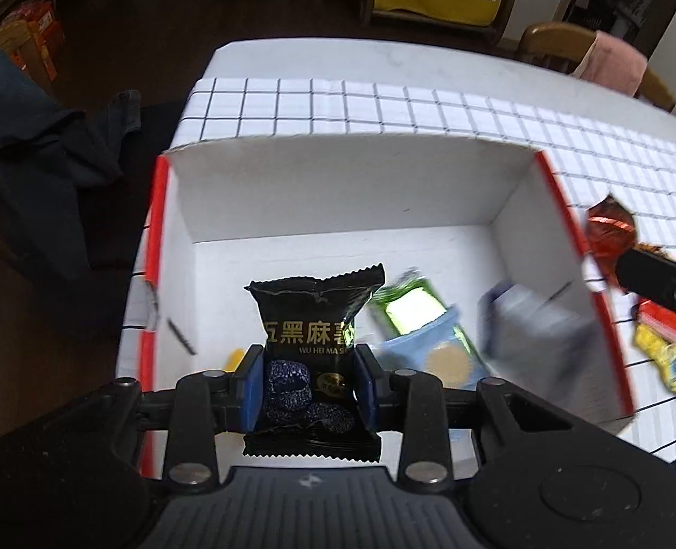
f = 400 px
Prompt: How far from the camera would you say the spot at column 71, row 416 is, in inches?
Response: 2.8 inches

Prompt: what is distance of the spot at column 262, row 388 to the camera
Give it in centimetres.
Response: 13.0 centimetres

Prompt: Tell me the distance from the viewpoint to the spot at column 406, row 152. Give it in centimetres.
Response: 26.9 centimetres

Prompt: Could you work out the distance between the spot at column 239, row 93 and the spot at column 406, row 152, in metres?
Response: 0.247 metres

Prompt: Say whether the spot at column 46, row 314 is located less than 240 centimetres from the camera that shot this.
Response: Yes

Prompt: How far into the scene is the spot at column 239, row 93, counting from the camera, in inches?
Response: 16.4 inches

